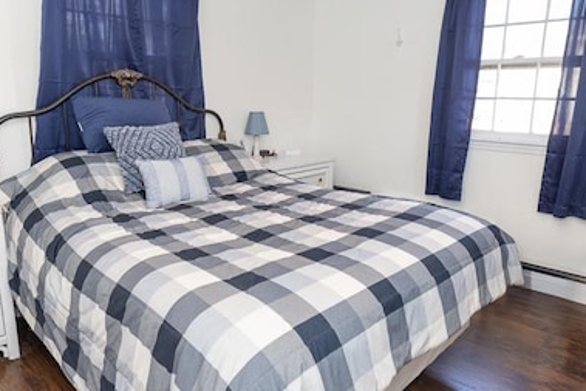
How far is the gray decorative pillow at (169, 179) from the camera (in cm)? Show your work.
Edges: (143, 185), (206, 174)
Real size ≈ 34.4 cm
Size in the image = √((206 - 143)² + (185 - 174)²) = 64 px
Focal length ≈ 450 px
Depth = focal length · real size / size in the image = 450 · 34.4 / 64 = 241.9 cm
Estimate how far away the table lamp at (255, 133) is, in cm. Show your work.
Edges: (255, 110), (255, 156)
Real size ≈ 37.2 cm
Size in the image = 156 - 110 = 46 px
Depth = focal length · real size / size in the image = 450 · 37.2 / 46 = 363.9 cm
